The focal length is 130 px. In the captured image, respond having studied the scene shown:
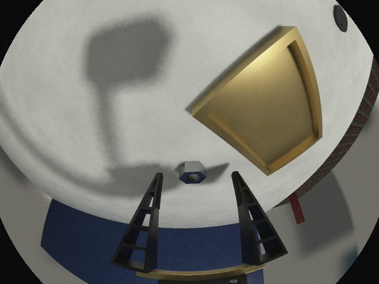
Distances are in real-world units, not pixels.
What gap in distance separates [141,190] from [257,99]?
19.9 centimetres

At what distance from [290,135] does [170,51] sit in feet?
0.444

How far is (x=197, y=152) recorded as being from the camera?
4.82 inches

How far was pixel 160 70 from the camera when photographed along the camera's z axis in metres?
0.069

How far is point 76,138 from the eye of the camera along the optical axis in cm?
10.4

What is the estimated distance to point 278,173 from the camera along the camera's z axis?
0.166m

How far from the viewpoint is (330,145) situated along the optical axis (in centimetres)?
12.9

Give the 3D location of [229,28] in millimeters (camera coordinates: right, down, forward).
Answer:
(23, -66, 50)

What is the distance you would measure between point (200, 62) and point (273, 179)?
21.0 centimetres

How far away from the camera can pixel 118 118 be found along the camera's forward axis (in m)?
0.091

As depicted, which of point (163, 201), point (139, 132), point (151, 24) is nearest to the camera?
point (151, 24)

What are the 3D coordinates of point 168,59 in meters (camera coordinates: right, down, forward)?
(-0.012, -0.050, 0.064)

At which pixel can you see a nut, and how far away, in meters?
[190, 170], 0.123 meters

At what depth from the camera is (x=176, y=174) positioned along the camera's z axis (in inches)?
5.92

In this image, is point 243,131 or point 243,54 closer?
point 243,54

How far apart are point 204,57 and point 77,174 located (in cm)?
25.6

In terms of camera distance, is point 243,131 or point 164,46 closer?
point 164,46

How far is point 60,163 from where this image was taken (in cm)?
14.2

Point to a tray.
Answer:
(266, 103)
